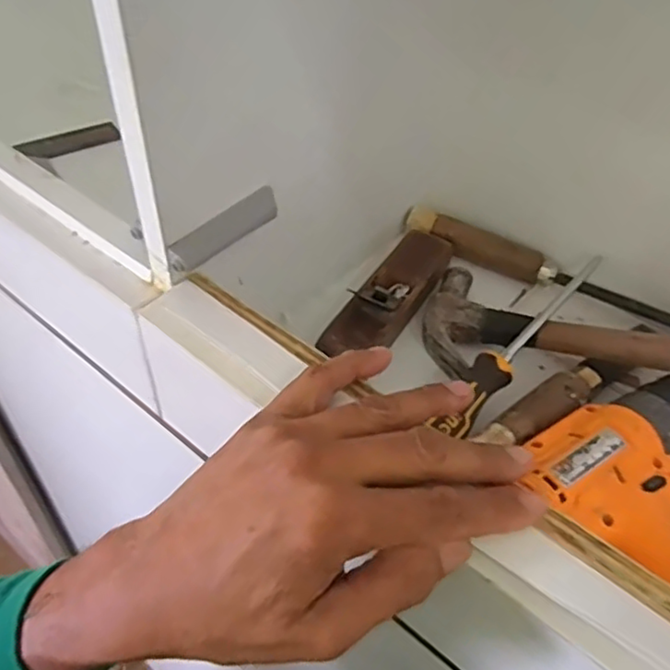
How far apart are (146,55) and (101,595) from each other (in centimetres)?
23.2

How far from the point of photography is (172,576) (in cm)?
25.0

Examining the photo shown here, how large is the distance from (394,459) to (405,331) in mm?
232

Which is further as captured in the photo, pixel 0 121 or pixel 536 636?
pixel 0 121

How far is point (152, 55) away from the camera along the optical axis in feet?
0.95

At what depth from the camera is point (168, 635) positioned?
0.818ft

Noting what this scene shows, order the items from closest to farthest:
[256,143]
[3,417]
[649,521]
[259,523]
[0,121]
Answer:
[259,523] < [649,521] < [256,143] < [0,121] < [3,417]

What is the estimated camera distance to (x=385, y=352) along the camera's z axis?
322mm

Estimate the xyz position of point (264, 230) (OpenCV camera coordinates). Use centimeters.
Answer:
(-4.6, -6.9, 42.4)

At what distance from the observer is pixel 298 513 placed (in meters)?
0.24

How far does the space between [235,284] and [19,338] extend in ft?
1.68

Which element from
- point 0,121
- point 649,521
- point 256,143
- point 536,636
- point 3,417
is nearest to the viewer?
point 536,636

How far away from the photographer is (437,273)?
507 mm

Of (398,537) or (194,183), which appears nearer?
(398,537)

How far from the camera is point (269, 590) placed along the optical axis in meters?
0.24

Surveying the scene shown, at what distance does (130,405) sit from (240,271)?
558 millimetres

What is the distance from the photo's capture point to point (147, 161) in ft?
1.01

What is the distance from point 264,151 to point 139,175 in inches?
3.71

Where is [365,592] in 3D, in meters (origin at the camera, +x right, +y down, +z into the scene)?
(0.012, 0.099, 0.248)

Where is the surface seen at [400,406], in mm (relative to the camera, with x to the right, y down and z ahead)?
(30, 33, 292)

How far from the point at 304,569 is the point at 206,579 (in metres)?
0.04

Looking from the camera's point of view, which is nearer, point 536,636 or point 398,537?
point 398,537

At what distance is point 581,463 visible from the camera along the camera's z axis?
34.4 cm
